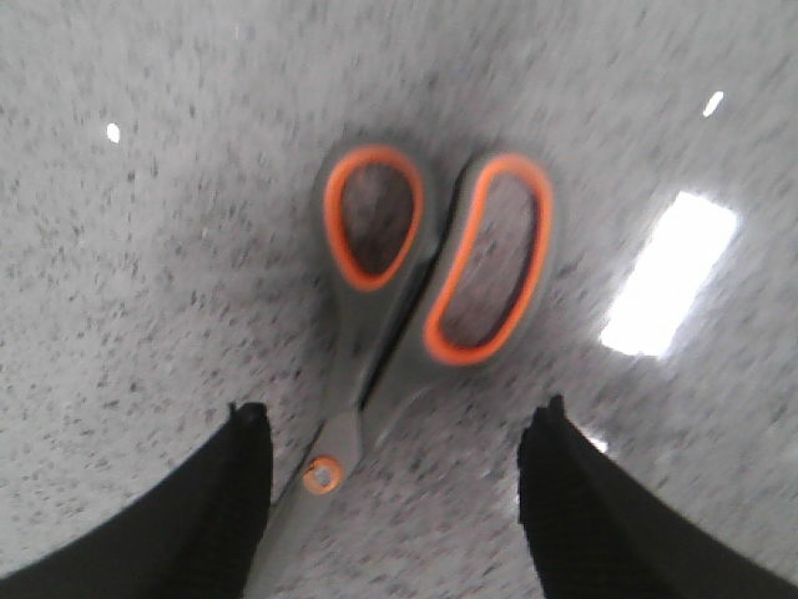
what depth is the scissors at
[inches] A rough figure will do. Approximately 8 inches
